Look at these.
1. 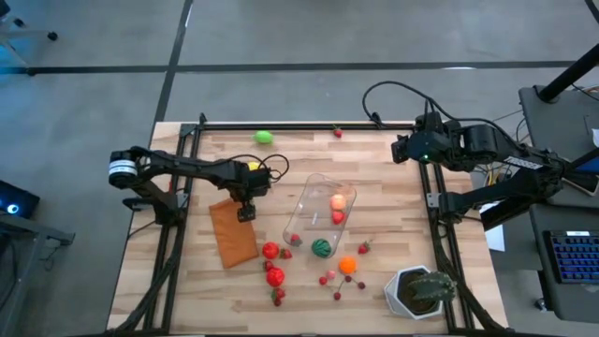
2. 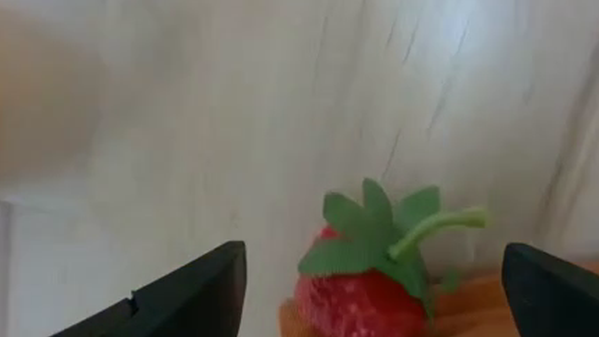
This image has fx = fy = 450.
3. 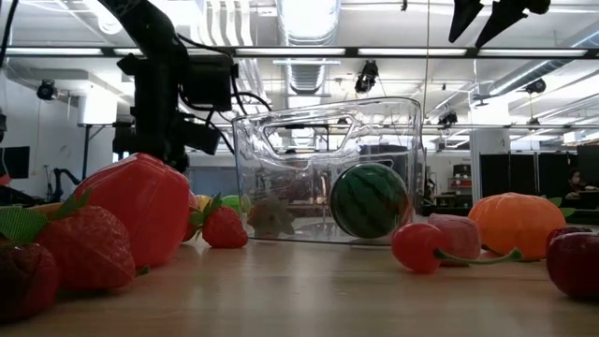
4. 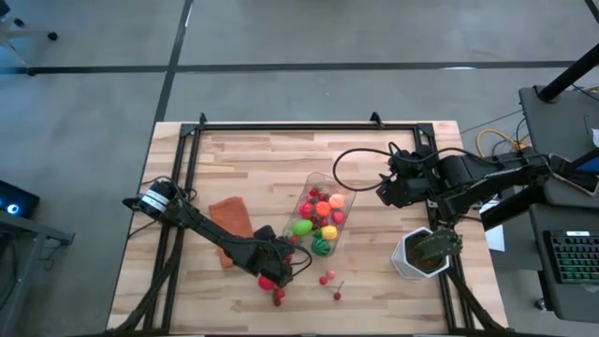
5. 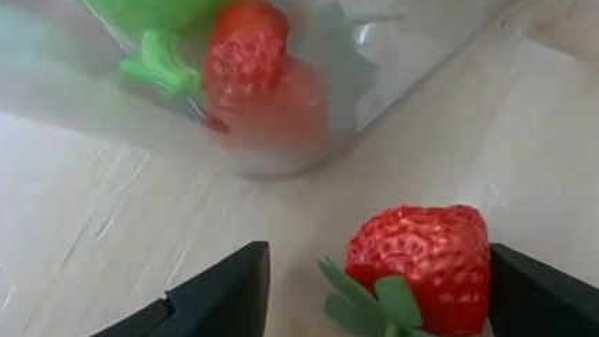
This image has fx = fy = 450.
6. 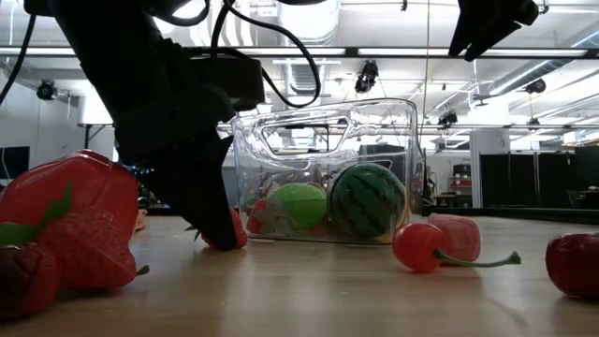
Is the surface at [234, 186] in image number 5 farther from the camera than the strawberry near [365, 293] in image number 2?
Yes.
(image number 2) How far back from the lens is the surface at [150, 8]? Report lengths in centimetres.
11.5 cm.
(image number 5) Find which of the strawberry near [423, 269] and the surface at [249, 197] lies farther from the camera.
The surface at [249, 197].
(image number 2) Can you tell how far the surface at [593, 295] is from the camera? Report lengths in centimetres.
7.2 cm.
